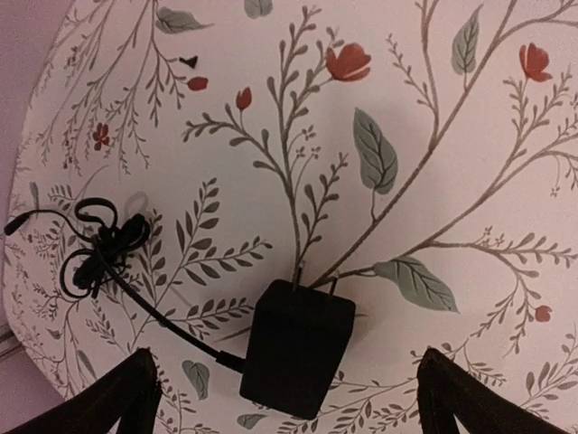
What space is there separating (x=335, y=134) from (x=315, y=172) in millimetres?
16

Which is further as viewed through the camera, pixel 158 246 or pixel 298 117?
pixel 158 246

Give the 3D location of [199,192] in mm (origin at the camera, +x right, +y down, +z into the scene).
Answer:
(-38, -9, 129)

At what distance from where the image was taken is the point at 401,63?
96mm

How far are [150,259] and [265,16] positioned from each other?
4.91 inches

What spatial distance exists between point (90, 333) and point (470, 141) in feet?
0.82

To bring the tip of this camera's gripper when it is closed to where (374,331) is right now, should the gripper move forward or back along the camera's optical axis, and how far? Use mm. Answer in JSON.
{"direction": "forward", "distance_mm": 26}

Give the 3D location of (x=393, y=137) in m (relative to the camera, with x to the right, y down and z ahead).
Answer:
(0.038, -0.026, 0.103)

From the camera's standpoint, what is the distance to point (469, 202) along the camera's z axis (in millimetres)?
99

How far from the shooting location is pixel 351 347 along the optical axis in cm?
12.3

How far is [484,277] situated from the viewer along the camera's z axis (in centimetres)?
10.2

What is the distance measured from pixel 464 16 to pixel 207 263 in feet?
0.49

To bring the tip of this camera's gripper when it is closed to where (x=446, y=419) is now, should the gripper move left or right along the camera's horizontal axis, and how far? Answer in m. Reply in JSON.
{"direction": "right", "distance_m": 0.051}

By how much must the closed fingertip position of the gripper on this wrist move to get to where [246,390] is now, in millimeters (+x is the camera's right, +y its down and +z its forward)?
(-17, 20, 19)

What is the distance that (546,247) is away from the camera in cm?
9.2

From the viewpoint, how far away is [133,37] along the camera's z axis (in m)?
0.12

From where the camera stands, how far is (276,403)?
0.359 feet

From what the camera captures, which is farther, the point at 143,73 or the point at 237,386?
the point at 237,386

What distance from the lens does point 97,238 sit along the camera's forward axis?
14.0cm

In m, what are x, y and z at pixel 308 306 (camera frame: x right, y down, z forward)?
(0.008, 0.033, 0.107)

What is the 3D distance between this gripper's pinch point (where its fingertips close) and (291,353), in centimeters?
1.0

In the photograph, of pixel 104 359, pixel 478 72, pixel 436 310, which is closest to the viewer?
pixel 478 72

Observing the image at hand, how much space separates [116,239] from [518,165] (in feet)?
0.59

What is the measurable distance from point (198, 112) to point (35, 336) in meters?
0.29

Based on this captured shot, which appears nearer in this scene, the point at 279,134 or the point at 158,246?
the point at 279,134

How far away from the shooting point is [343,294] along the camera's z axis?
0.12m

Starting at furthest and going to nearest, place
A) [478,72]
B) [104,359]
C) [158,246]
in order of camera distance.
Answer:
[104,359] > [158,246] > [478,72]
